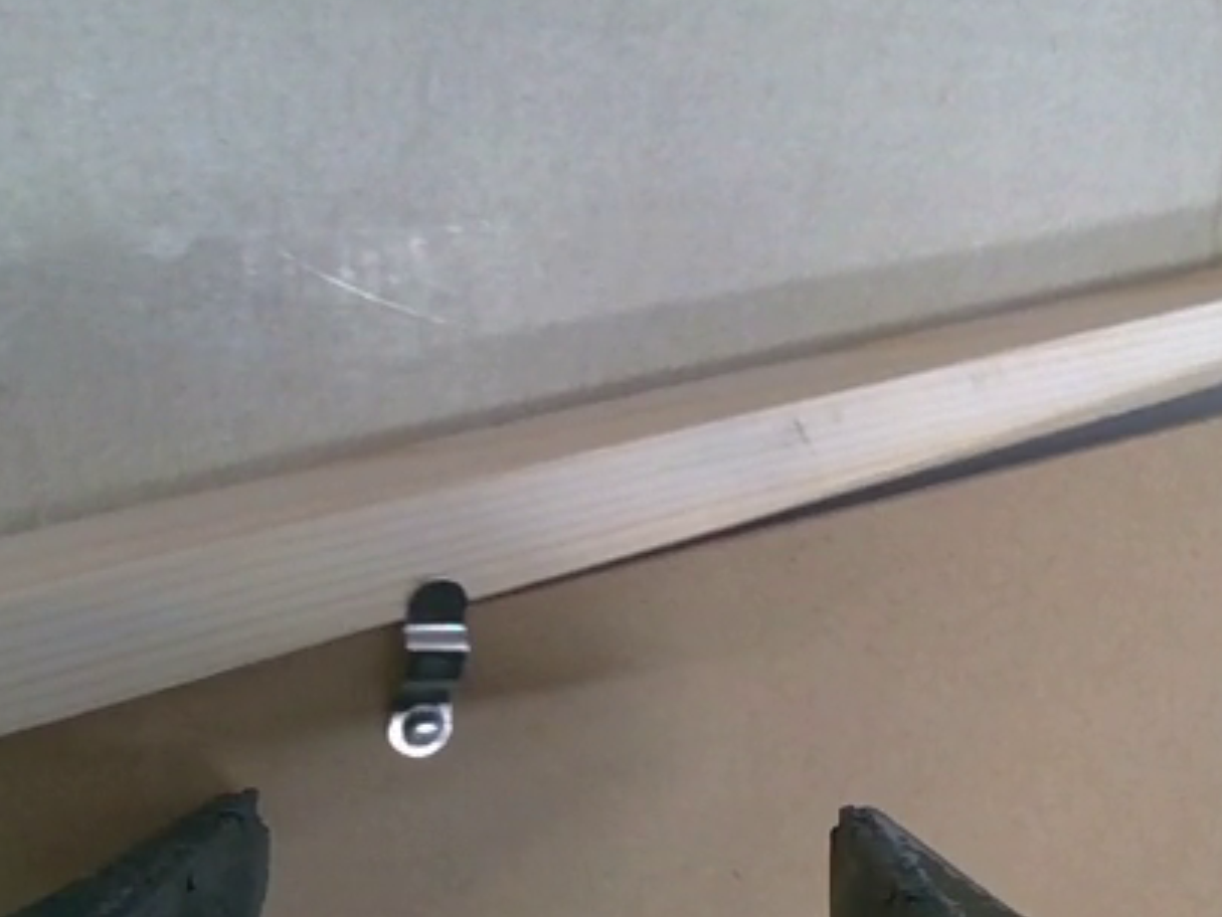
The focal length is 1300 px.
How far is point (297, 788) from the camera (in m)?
0.155
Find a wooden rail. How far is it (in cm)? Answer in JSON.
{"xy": [224, 589], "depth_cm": 14.0}
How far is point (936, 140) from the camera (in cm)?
19.4
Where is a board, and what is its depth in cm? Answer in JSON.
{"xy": [767, 665], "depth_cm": 18.0}
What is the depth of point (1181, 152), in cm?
22.3
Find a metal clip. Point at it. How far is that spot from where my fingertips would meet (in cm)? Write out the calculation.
Where the fingertips would meet: pixel (547, 828), depth ≈ 14.8 cm
Metal clip: pixel (432, 680), depth ≈ 15.4 cm
Forward = object depth − fingertip depth = 15.4 − 14.8 = 0.6 cm
Right of the fingertips ≈ -1.4 cm
Down from the fingertips ≈ -1.7 cm
Total distance = √(forward² + right² + down²) = √(0.6² + (-1.4)² + (-1.7)²) = 2.3 cm
